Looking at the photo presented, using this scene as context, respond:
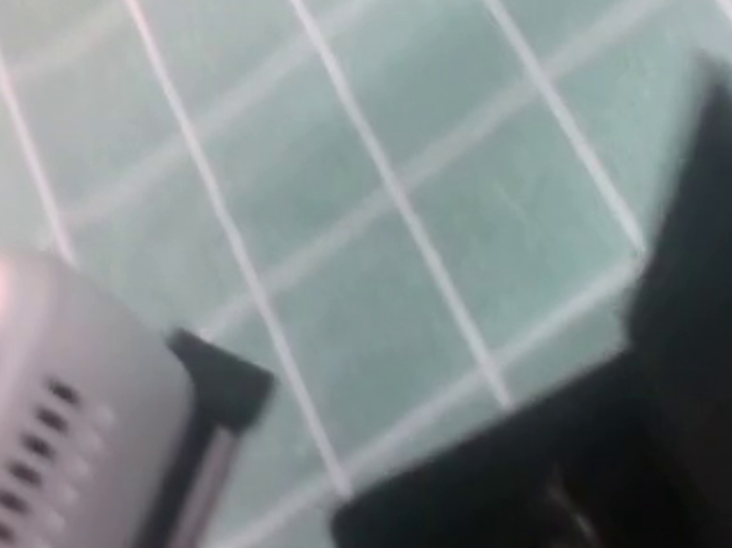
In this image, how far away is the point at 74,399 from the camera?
159 mm

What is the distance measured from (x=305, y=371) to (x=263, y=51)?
0.303ft

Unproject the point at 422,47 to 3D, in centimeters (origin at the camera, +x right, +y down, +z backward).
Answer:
(1.3, -5.4, -33.2)

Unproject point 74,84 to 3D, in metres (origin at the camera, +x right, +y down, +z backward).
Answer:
(-0.079, -0.052, -0.391)

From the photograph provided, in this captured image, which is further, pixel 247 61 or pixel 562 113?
pixel 247 61

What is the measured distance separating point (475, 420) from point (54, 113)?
0.17m

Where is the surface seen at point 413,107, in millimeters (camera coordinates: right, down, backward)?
(11, -39, -329)

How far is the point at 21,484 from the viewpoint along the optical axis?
15.3 centimetres

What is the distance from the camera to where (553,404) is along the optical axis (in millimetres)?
276

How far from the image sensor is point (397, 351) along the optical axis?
304 mm

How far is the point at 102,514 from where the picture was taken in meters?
0.16

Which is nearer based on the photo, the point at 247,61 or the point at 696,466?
the point at 696,466

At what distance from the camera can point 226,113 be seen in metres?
0.36

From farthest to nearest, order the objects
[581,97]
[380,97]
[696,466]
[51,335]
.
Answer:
[380,97] > [581,97] > [696,466] > [51,335]

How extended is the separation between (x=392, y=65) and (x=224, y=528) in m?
0.12

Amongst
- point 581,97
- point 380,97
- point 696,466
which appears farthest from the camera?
point 380,97

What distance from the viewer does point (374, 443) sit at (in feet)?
0.97

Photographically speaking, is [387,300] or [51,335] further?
[387,300]

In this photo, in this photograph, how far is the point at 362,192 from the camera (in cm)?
32.9

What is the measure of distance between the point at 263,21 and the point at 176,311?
3.11 inches

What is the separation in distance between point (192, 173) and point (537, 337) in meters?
0.11

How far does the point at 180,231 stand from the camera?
355 millimetres
